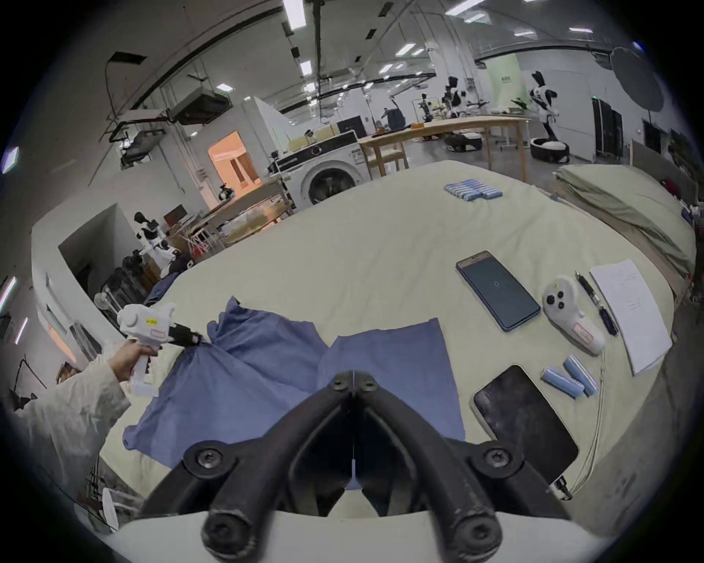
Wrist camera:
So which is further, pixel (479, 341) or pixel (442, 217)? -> Pixel (442, 217), it's more distant.
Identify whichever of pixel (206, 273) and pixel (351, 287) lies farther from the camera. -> Pixel (206, 273) sits farther back.
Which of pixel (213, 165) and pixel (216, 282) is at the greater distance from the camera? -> I'd go with pixel (213, 165).
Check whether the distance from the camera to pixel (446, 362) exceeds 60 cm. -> No
